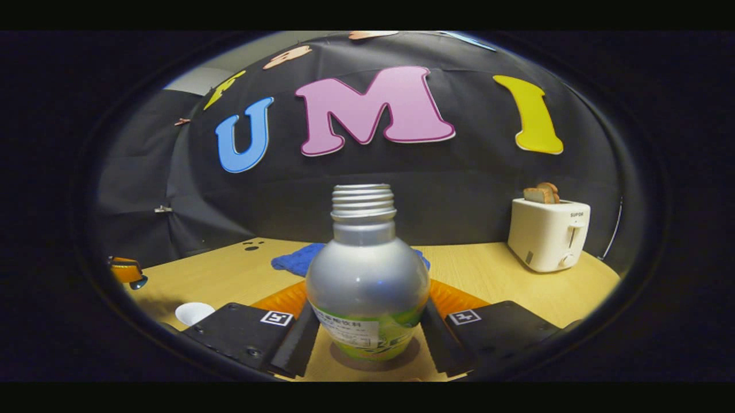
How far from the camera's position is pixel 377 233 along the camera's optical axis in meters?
0.085

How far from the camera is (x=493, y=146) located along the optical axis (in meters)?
0.273

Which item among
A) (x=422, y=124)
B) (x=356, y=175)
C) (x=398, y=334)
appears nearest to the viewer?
(x=398, y=334)

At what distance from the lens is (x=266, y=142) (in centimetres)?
35.6

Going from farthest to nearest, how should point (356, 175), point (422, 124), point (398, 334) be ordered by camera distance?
1. point (356, 175)
2. point (422, 124)
3. point (398, 334)

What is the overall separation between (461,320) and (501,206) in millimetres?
401

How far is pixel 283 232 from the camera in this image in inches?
20.31

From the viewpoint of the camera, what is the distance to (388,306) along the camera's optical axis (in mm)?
73

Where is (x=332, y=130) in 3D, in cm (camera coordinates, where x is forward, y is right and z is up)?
(33.4, -7.9, 22.9)

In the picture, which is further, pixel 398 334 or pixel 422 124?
pixel 422 124

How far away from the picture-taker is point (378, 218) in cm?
8.4

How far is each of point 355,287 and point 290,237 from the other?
19.98 inches

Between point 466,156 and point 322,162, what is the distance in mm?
328

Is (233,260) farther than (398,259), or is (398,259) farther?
(233,260)

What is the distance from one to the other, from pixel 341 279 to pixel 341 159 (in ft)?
1.135

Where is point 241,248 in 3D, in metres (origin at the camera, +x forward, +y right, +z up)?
(0.479, -0.449, -0.114)

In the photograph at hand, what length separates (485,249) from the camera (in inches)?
13.35

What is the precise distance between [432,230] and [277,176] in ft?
1.431

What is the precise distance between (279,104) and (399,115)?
0.319 m

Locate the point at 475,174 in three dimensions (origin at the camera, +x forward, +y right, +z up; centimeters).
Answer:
(31.8, 24.0, 11.8)

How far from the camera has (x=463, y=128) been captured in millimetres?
275

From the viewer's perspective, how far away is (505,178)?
29.7cm
